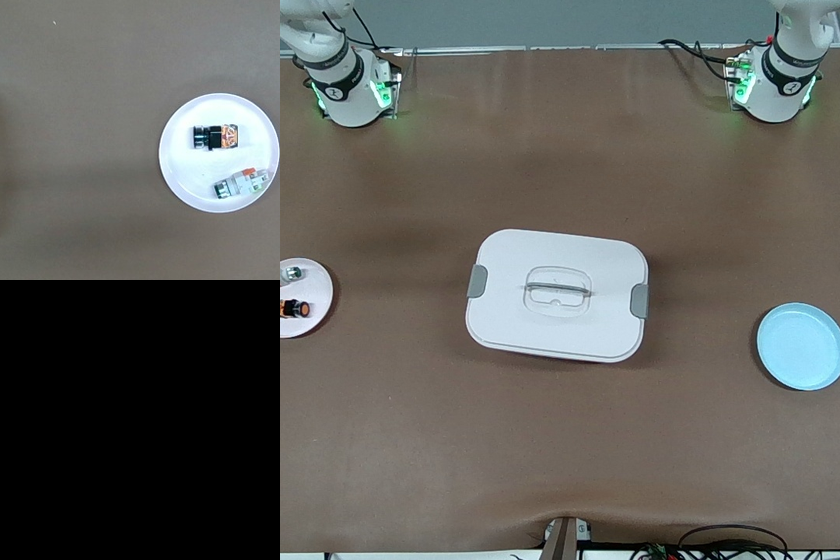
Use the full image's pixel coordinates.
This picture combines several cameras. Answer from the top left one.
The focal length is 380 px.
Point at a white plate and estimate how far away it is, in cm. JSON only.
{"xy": [196, 176], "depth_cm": 60.2}
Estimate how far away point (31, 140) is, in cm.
60.6
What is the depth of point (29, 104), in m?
0.59
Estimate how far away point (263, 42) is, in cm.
56.4
